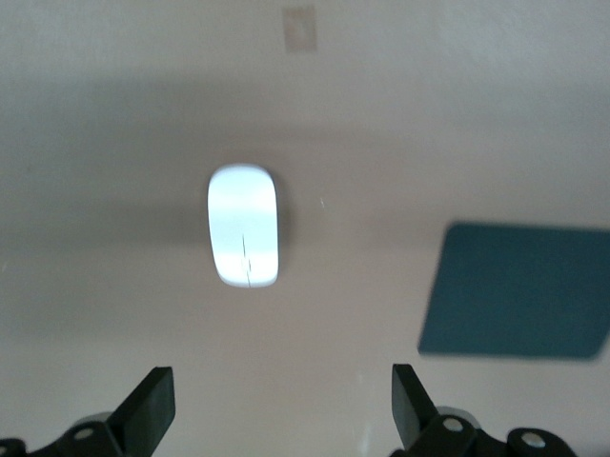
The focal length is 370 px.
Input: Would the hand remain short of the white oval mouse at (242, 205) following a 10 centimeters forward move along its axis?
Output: Yep
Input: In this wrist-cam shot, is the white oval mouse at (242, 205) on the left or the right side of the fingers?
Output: Left
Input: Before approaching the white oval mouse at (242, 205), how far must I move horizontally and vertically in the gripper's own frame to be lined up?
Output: Left: 4.6 centimeters and up: 7.2 centimeters
